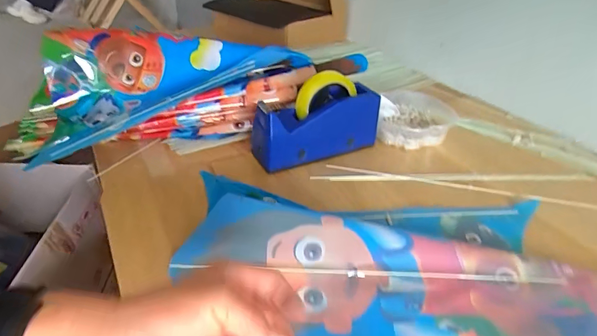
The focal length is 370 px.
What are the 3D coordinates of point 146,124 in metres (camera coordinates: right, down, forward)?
(-0.245, -0.070, 0.589)

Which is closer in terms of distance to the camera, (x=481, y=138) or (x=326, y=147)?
(x=326, y=147)

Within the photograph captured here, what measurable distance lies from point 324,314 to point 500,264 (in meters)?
0.204

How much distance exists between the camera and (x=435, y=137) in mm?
622

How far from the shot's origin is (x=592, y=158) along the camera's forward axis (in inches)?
24.30

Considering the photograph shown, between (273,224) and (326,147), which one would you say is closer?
(273,224)

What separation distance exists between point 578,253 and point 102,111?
700 mm

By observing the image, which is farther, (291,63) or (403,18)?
(403,18)

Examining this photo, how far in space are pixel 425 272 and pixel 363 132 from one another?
25.5 cm

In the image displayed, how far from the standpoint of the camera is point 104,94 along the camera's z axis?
1.955 feet

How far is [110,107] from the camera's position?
22.85 inches

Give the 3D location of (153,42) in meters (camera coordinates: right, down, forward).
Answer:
(-0.243, -0.210, 0.615)

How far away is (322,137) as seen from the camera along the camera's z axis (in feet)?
1.847

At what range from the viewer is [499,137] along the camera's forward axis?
2.175 feet

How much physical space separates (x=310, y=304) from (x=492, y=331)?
17.4 cm

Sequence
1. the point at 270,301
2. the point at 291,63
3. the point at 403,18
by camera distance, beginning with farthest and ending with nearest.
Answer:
the point at 403,18 > the point at 291,63 > the point at 270,301

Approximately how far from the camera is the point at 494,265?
403mm

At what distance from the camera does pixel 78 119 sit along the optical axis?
56.4 centimetres

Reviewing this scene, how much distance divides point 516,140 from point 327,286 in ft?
1.597

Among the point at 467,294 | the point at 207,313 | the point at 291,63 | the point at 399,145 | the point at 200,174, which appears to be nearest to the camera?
the point at 207,313

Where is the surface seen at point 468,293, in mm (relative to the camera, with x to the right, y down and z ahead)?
(174, 128, 376)

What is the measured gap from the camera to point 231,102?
2.026 ft

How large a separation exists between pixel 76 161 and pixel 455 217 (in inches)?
26.45
